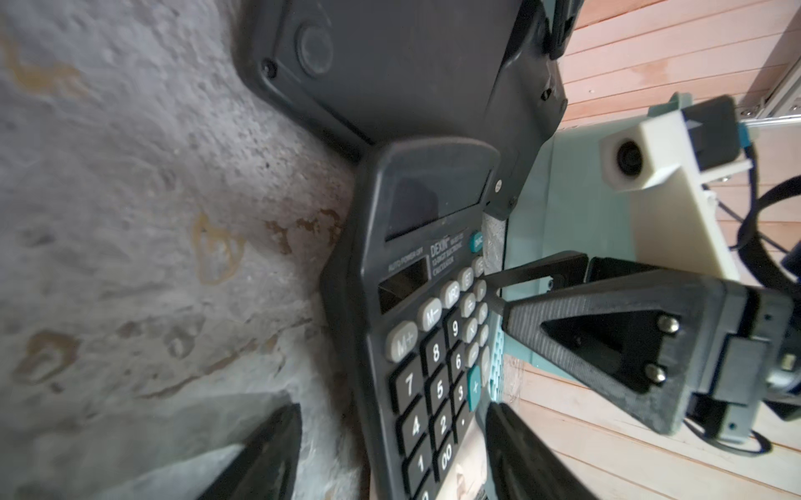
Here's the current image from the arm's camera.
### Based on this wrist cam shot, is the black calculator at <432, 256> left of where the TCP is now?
Nope

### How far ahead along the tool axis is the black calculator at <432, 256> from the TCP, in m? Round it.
0.03 m

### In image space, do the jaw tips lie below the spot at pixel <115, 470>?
Nope

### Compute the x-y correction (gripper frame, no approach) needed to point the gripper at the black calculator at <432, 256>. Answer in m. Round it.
0.01 m right, 0.04 m up

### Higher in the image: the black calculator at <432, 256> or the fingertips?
The black calculator at <432, 256>

